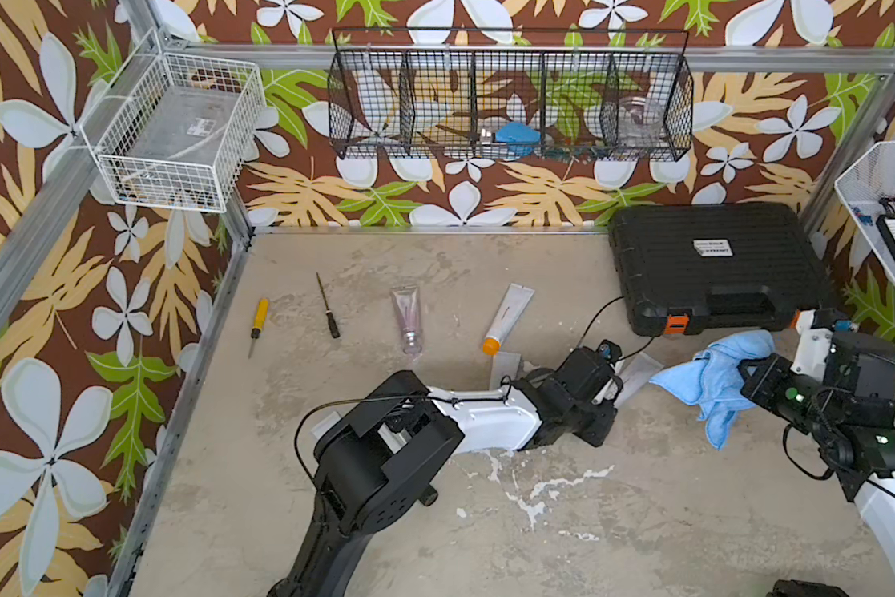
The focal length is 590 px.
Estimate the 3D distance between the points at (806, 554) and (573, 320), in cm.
50.6
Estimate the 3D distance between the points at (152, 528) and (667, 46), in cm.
108.4
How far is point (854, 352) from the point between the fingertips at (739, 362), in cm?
21.7
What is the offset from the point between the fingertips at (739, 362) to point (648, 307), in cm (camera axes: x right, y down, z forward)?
-7.5, -7.1, 19.6
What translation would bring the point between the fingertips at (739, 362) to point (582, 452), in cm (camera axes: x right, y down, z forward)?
-20.2, 15.6, 11.2
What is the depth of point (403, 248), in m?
1.216
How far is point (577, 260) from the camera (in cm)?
119.8
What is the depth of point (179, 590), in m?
0.802
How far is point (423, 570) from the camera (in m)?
0.821
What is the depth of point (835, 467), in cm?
57.3
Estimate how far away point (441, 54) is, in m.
0.930
